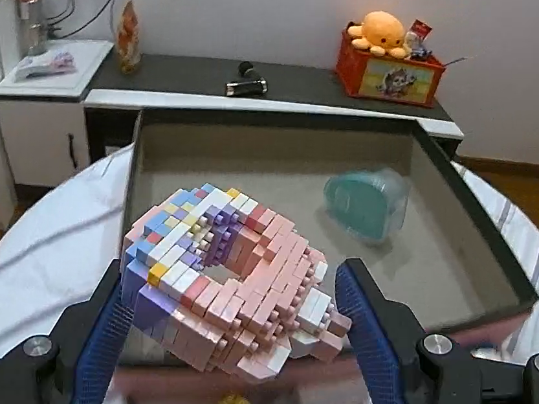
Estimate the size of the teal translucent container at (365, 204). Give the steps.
Physical size ≈ 6.4 cm
Opposite edges: (344, 229), (391, 169)
Apparent size = √((391 − 344)² + (229 − 169)²) = 76 px
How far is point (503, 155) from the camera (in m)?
1.678
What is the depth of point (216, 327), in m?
0.081
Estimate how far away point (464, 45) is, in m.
1.352
